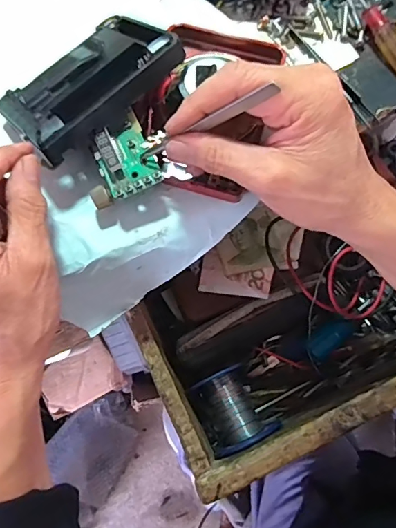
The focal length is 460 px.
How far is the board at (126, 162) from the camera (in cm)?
29.9
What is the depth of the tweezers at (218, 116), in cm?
26.2
